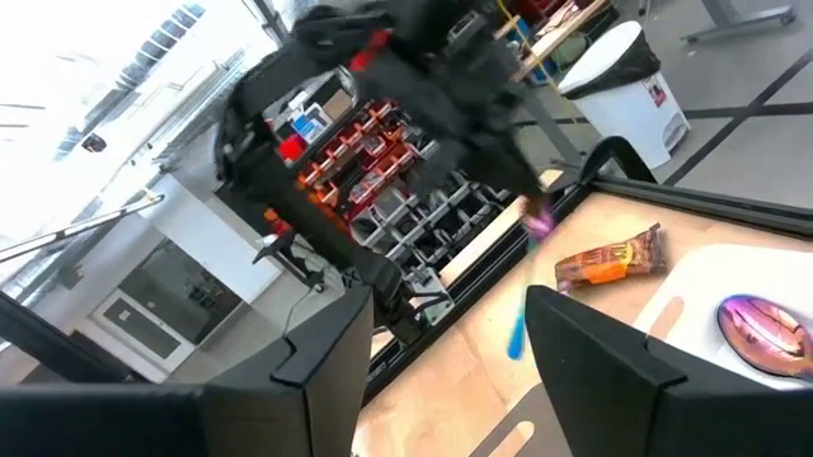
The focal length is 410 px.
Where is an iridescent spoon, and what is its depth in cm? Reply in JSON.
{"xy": [766, 335], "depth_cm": 29.3}
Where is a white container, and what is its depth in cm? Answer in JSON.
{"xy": [633, 112], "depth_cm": 194.4}
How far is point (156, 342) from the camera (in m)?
4.586
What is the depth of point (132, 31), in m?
3.415
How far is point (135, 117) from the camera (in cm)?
390.3
